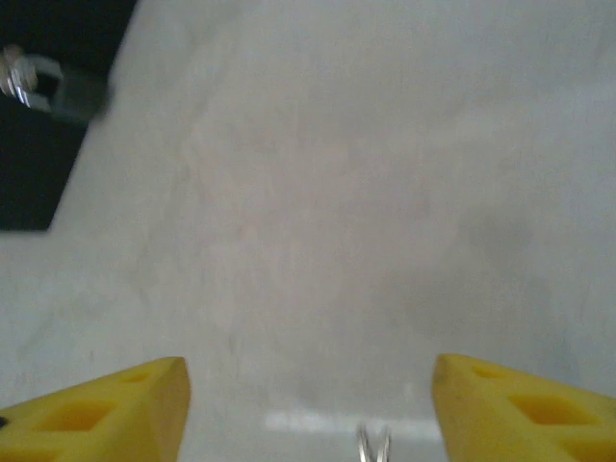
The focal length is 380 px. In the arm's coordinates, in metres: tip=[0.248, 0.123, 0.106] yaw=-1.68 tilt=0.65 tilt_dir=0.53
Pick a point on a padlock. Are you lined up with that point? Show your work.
Padlock: pixel (23, 74)
Where the gripper would land if lowered vertically: (392, 312)
Error right in the image ≈ -0.194 m
Error up in the image ≈ 0.134 m
Image right, in the arm's axes = (cos(yaw), sin(yaw)) = (cos(-1.68), sin(-1.68)) = (-0.109, -0.994)
Image up, in the arm's axes = (-sin(yaw), cos(yaw)) = (0.994, -0.109)
Move = error right × image right + error up × image up = -0.194 × (-0.109, -0.994) + 0.134 × (0.994, -0.109) = (0.154, 0.178) m
Target = tip + move = (0.248, 0.123) + (0.154, 0.178) = (0.402, 0.301) m
Length of the move = √(0.154² + 0.178²) = 0.235 m
Lined up (within 0.02 m)? 0.235 ≥ 0.02, so no
